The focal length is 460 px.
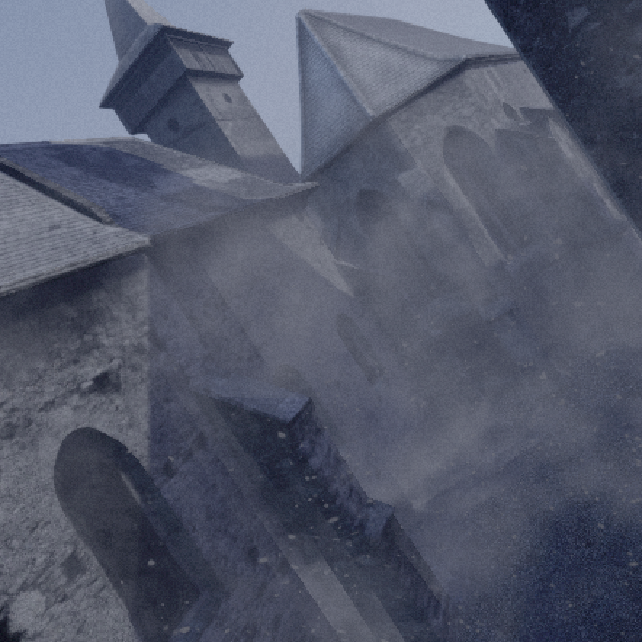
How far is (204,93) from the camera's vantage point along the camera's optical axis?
16257 millimetres

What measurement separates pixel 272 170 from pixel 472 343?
10.2m

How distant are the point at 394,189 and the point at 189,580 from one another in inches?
365

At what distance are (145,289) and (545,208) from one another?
9849 mm

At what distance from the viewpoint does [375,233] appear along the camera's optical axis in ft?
41.7

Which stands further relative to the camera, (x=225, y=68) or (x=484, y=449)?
(x=225, y=68)

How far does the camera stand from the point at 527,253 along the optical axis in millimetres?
12014

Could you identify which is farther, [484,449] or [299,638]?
[484,449]

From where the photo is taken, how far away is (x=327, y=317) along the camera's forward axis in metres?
11.0

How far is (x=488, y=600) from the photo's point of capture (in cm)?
723

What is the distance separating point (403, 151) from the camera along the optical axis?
1112 cm

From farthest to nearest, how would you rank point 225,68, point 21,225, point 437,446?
point 225,68, point 437,446, point 21,225

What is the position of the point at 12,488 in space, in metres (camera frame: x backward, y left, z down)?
(-4.72, 3.10, 1.65)

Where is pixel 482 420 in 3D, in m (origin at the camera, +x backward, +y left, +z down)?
(-12.02, -3.95, 2.36)

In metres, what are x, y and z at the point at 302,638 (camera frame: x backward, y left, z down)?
(-6.65, 0.27, 4.12)

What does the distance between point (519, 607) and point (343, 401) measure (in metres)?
4.47

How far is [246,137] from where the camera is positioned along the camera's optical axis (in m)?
17.2

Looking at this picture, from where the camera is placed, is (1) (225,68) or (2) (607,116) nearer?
(2) (607,116)

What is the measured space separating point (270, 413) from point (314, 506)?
1.42 meters

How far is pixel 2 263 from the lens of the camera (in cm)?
538

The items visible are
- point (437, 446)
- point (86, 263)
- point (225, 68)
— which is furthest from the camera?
point (225, 68)

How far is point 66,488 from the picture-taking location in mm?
5405

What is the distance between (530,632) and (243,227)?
8.15 m
